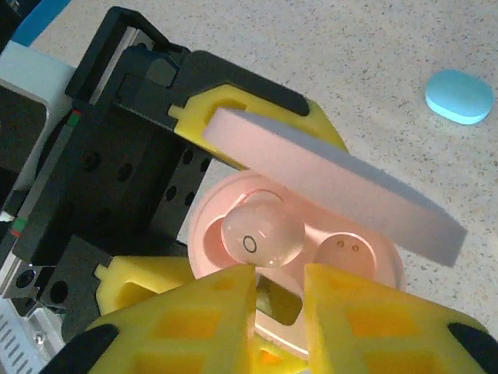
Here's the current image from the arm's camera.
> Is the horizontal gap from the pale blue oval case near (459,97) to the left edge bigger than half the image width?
yes
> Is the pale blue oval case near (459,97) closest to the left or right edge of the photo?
right
